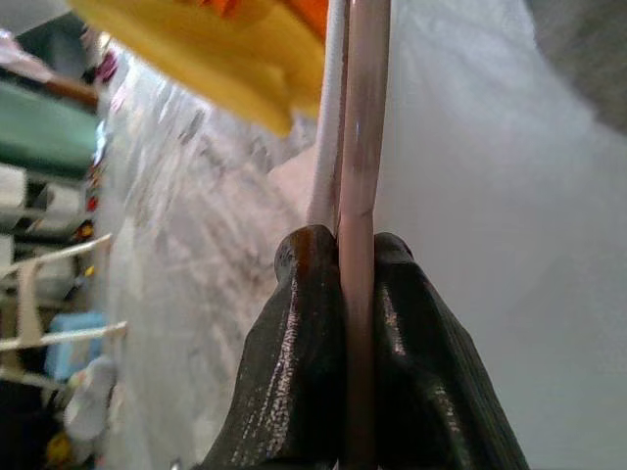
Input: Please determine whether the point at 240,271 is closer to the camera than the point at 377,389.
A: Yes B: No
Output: B
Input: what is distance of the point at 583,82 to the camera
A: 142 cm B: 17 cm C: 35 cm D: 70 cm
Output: D
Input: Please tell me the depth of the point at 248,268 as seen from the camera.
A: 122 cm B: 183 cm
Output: A
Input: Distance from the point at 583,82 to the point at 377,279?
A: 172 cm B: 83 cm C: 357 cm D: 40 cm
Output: B
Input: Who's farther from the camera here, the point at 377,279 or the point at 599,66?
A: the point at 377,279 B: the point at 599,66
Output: B
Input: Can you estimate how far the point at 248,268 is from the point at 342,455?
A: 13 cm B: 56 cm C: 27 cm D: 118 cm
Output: D
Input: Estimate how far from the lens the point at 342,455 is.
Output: 6 cm
